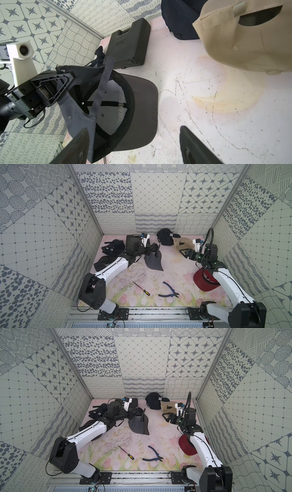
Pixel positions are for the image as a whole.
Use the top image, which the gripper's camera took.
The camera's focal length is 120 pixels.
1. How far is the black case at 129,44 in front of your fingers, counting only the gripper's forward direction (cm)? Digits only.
40.0
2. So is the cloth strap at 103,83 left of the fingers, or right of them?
left
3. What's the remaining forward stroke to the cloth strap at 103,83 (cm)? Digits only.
13.0
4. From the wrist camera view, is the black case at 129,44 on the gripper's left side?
yes
